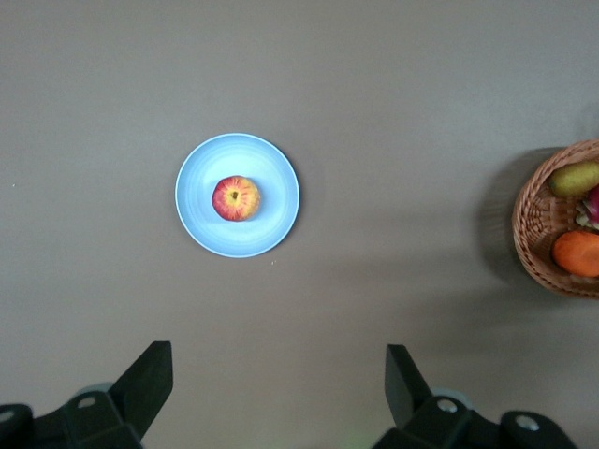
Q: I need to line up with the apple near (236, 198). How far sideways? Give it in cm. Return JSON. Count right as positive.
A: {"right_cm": -8.9}
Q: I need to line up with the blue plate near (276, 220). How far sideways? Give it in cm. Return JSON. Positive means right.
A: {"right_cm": -3.3}
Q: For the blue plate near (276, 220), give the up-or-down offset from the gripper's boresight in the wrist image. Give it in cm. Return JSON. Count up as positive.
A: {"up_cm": 3.8}
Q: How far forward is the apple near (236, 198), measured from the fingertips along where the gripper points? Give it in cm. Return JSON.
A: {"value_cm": 38.5}
